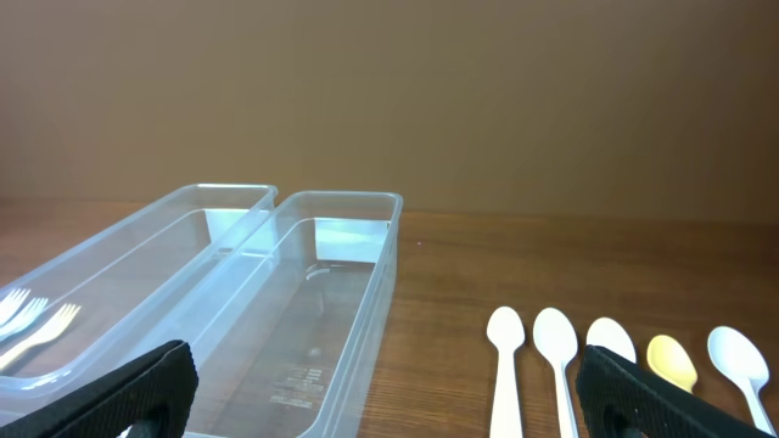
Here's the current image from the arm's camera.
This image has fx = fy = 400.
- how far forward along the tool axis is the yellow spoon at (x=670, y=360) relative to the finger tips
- 17.4 centimeters.
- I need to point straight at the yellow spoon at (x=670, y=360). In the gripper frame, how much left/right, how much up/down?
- Right: 23.3 centimeters, then down: 17.0 centimeters.
